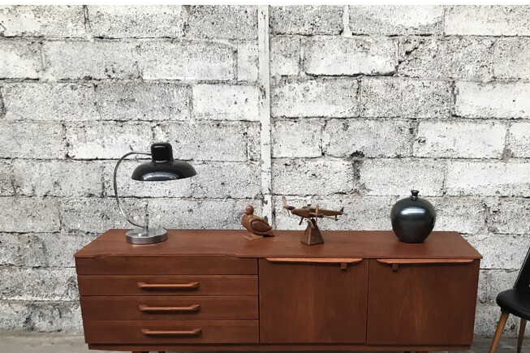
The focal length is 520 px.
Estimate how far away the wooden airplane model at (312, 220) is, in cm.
266.6
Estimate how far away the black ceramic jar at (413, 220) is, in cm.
267.2
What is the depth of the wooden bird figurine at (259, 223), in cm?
276.8
